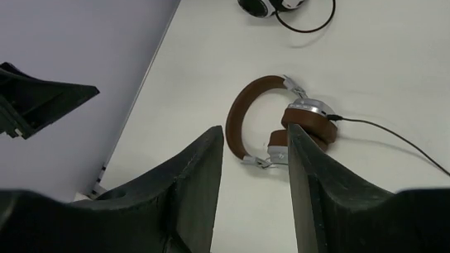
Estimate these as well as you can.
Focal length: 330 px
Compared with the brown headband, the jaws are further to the left in the image.
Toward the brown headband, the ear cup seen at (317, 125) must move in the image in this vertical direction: up.
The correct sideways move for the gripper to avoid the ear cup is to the left.
